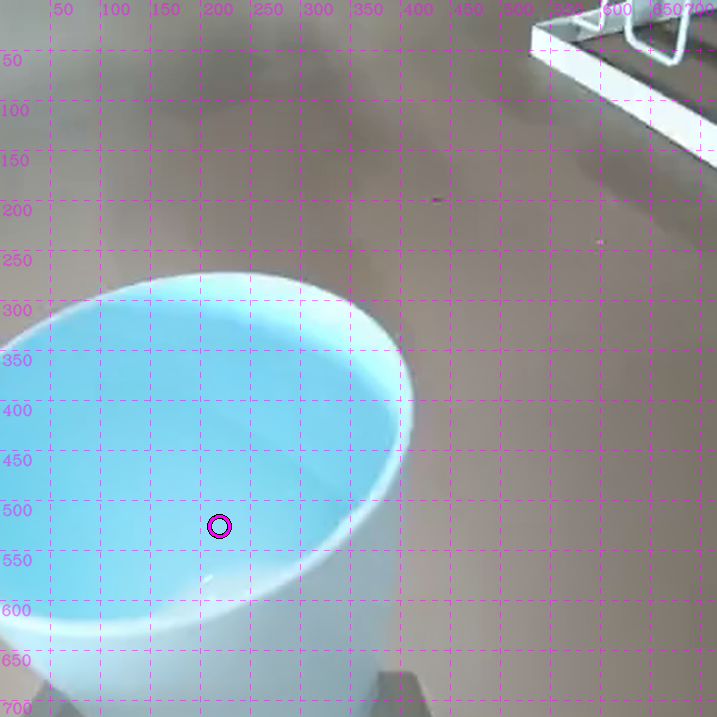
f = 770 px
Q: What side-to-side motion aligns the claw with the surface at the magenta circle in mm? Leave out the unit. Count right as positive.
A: -3
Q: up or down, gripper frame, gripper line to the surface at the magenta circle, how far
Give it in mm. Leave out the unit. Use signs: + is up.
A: +35
